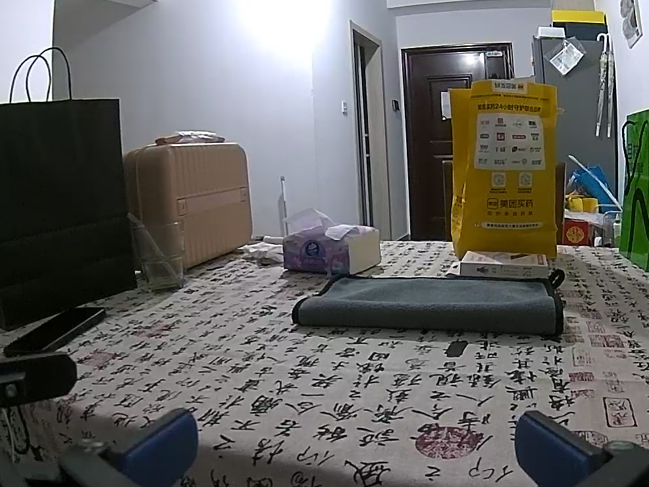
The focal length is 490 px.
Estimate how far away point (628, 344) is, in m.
0.436
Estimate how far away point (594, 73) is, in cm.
280.8
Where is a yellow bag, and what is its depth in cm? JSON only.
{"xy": [505, 122], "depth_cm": 73.5}
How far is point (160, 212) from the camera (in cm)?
78.7
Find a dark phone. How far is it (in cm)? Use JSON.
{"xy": [58, 330], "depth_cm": 53.6}
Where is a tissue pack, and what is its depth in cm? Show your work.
Location: (332, 250)
Endpoints: (283, 250), (380, 250)
Apparent span = 380 - 283 = 97 px
Real span ~ 16.2 cm
Depth = focal length * real span / apparent span = 490 * 16.2 / 97 = 81.8 cm
